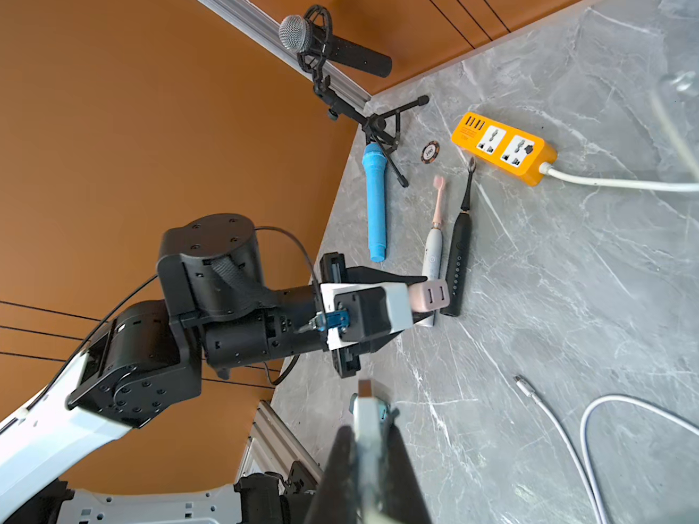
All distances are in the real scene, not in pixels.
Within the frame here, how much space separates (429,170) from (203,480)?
76.4 centimetres

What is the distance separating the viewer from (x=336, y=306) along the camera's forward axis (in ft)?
0.91

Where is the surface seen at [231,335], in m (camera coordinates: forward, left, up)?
(0.308, 0.097, -0.056)

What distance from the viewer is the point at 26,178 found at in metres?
0.60

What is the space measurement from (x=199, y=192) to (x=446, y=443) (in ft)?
2.03

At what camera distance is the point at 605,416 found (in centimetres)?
31.8

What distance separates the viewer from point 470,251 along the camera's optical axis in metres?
0.49

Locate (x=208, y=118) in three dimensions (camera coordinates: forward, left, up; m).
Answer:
(0.733, 0.286, 0.275)

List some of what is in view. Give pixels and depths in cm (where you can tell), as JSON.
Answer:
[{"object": "pink adapter", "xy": [430, 296], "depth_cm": 34.4}, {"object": "cable plug", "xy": [364, 390]}]

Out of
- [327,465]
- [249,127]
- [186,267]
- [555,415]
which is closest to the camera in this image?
[327,465]

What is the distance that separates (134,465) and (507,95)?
90.8 centimetres

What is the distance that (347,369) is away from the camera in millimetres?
318

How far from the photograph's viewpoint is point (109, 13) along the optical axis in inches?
24.77

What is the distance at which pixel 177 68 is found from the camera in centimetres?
69.4

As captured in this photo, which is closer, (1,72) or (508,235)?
(508,235)

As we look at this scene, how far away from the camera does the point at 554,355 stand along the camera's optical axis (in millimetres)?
365

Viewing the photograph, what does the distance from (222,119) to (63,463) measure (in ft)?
2.00

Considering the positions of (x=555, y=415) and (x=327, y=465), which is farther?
(x=555, y=415)
